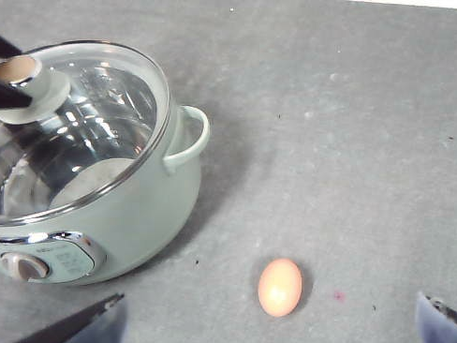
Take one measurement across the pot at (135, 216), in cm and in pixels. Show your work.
Real span ≈ 25.5 cm
Edge pixels: (92, 40), (92, 283)
Span in the image = 283 − 40 = 243 px
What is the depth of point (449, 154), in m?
0.515
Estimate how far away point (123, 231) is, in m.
0.390
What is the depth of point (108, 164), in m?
0.524
